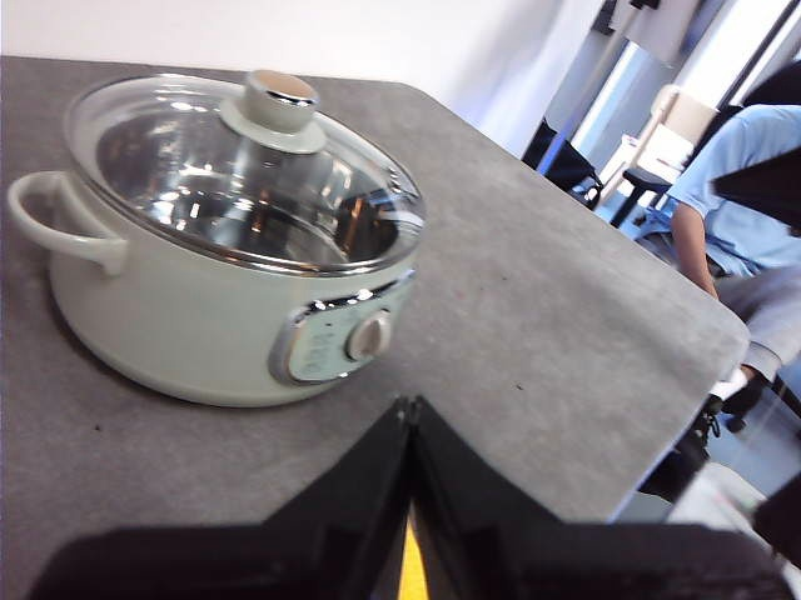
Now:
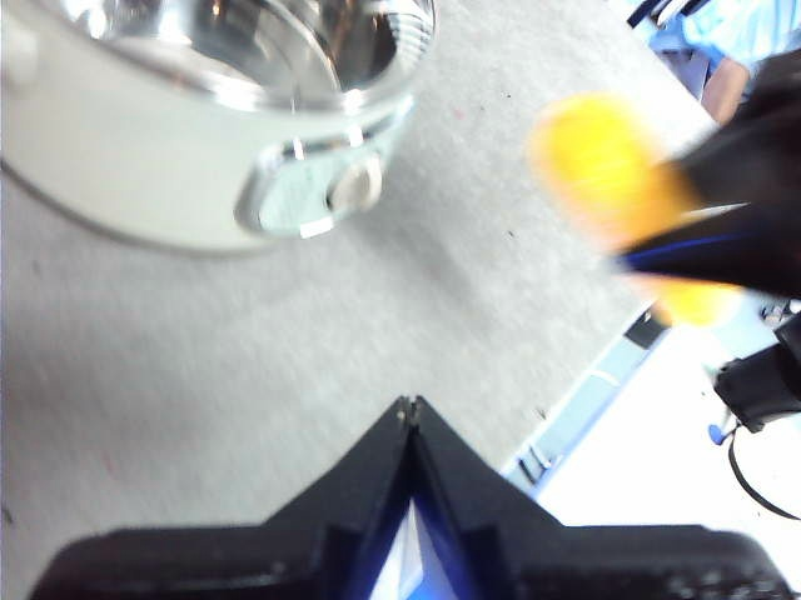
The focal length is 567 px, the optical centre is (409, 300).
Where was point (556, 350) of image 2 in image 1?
[578, 493]
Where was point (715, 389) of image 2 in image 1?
[754, 529]
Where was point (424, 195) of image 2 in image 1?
[435, 358]
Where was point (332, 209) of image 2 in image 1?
[351, 360]
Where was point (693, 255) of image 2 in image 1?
moved
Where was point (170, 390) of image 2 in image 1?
hidden
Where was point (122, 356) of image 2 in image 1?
[164, 501]
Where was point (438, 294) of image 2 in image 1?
hidden
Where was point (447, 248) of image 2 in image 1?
[459, 401]
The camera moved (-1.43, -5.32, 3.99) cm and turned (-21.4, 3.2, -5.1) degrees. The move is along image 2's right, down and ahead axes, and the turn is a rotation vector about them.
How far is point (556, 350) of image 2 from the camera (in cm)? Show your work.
Match in image 1: (578, 493)
Lens distortion: small
Corrected for the turn = (578, 493) rotated by (21.4, -3.2, 5.1) degrees = (528, 285)
Parallax in y = 285 - 350 = -65 px
Pixels from centre = 285 - 300 = -15 px
Depth = (focal length × move down - pixels from centre × move ahead) / parallax = (567 × (-5.32) - (-15) × 3.99) / (-65) = (-3016.44 - (-59.85)) / (-65) = -2956.59 / (-65) = 45.5 cm
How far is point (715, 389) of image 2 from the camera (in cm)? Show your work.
Match in image 1: (754, 529)
Lens distortion: small
Corrected for the turn = (754, 529) rotated by (21.4, -3.2, 5.1) degrees = (677, 328)
Parallax in y = 328 - 389 = -61 px
Pixels from centre = 328 - 300 = 28 px
Depth = (focal length × move down - pixels from centre × move ahead) / parallax = (567 × (-5.32) - 28 × 3.99) / (-61) = (-3016.44 - 111.72) / (-61) = -3128.16 / (-61) = 51.3 cm
